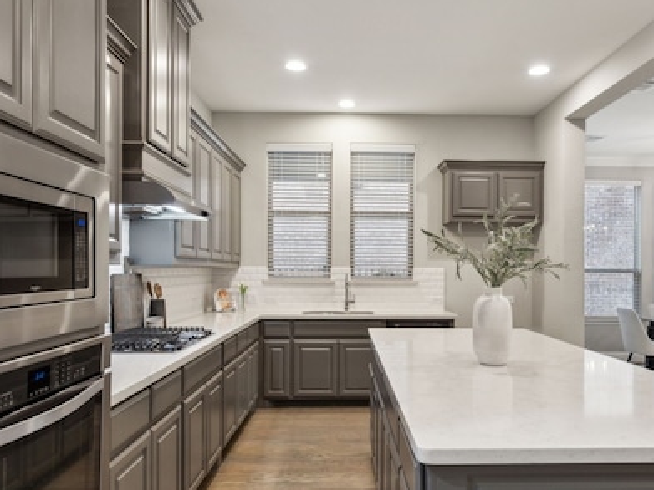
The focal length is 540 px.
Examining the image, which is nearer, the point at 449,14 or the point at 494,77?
the point at 449,14

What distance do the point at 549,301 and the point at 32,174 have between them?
475 cm

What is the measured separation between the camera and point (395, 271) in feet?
18.6

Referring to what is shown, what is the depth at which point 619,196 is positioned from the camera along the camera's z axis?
7699mm

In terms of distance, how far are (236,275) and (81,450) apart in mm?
4227

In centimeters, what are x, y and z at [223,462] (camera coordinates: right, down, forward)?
(-68, 144, 360)

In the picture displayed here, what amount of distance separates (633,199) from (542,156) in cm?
320

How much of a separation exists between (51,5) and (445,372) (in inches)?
66.6

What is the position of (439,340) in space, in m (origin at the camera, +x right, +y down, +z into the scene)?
(0.62, 0.53, 2.97)

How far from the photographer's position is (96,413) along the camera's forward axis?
5.12 feet

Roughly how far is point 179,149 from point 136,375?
4.46 feet

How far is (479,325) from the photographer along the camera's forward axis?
2173mm

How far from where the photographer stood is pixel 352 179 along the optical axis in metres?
5.72

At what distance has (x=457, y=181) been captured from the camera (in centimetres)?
538

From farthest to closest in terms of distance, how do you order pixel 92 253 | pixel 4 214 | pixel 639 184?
pixel 639 184 > pixel 92 253 > pixel 4 214

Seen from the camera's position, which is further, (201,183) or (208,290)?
(208,290)

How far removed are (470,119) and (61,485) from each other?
522 centimetres

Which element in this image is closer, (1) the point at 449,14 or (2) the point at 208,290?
(1) the point at 449,14

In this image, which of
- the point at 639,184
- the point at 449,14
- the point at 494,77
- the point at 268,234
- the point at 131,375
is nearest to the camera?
the point at 131,375

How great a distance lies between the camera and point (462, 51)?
4.05m

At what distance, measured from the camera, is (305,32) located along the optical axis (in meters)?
3.84

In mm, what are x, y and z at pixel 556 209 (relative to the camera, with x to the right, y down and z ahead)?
(2178, -330, 5062)

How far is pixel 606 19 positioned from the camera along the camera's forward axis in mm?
3509
